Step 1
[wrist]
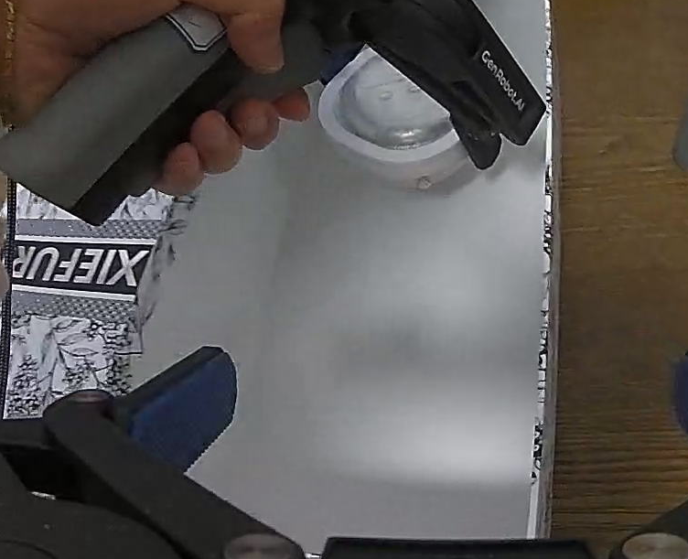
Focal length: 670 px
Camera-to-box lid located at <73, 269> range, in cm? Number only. 37.6
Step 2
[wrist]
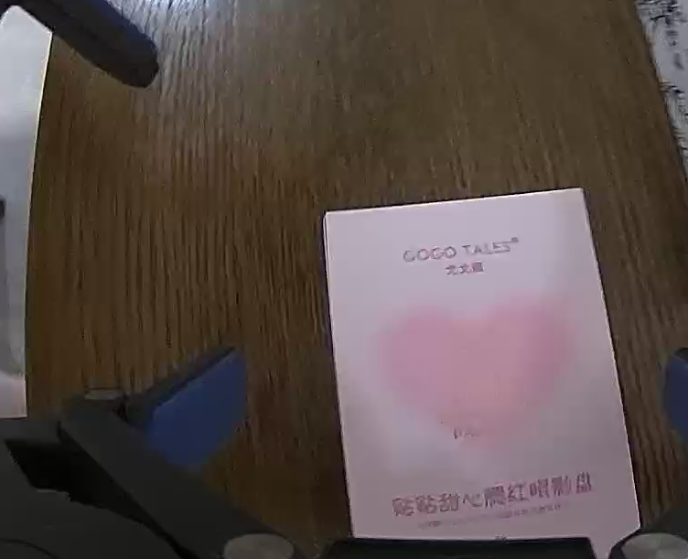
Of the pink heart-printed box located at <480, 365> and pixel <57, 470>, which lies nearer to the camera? pixel <57, 470>
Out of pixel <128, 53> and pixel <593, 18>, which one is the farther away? pixel <593, 18>
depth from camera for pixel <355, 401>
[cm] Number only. 18.0
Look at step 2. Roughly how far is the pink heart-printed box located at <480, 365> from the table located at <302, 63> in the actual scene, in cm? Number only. 10.9
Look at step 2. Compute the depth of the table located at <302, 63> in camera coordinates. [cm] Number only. 21.1
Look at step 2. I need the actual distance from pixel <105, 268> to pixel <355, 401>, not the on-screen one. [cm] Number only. 8.5
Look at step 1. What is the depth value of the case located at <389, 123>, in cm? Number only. 32.0
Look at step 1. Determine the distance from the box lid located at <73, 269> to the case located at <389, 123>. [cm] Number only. 20.0
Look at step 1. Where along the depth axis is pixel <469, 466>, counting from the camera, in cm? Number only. 28.8
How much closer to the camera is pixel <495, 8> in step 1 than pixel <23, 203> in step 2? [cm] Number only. 72.6
